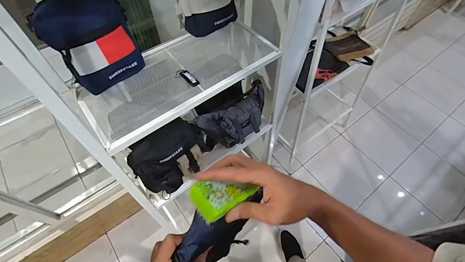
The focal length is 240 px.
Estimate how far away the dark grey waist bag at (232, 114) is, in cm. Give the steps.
Edge pixels: (193, 123), (261, 81)
Actual size ≈ 30.0 cm
Size in pixels = √((261 - 193)² + (123 - 81)²) = 80 px
Depth = focal length · actual size / size in pixels = 240 · 30.0 / 80 = 90.0 cm
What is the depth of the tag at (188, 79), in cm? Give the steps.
Edge pixels: (181, 70), (197, 85)
Actual size ≈ 5.8 cm
Size in pixels = √((197 - 181)² + (85 - 70)²) = 22 px
Depth = focal length · actual size / size in pixels = 240 · 5.8 / 22 = 63.3 cm
